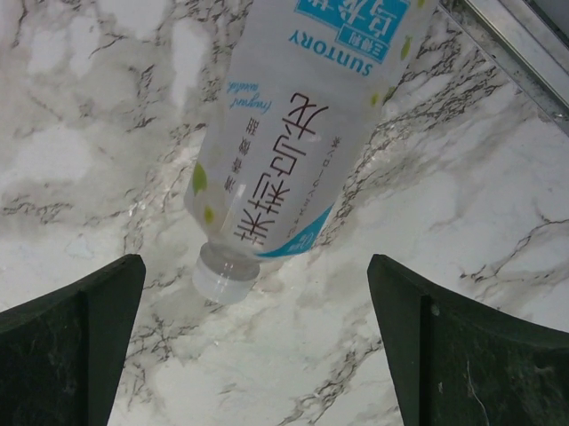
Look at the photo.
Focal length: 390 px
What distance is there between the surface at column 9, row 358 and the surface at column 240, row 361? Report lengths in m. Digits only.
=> 0.196
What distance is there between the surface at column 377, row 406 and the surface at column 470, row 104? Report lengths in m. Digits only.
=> 0.205
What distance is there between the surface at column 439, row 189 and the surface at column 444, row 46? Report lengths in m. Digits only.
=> 0.071
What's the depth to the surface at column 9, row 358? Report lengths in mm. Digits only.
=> 70
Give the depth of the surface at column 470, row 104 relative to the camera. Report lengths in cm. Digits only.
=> 19.3
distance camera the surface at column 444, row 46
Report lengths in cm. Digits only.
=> 18.3
